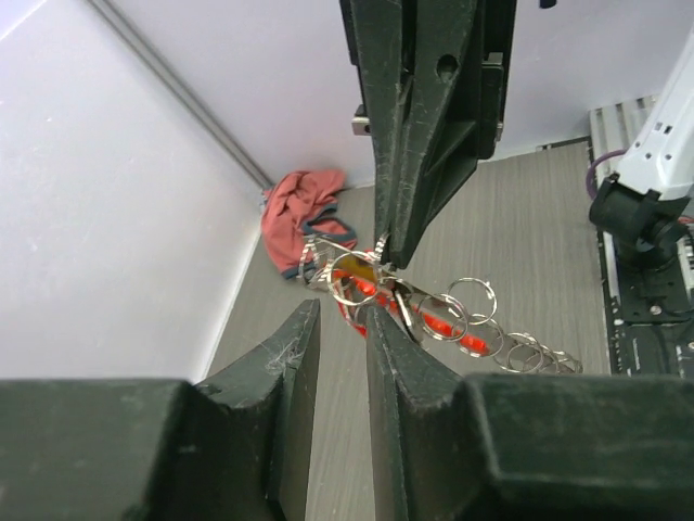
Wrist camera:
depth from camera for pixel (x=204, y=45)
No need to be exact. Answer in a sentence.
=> That's 0.79 m.
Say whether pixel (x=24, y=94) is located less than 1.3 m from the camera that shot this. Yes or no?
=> Yes.
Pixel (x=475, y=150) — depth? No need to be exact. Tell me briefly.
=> Estimated at 0.21 m.
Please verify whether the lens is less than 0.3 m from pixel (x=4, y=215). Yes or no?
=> No.
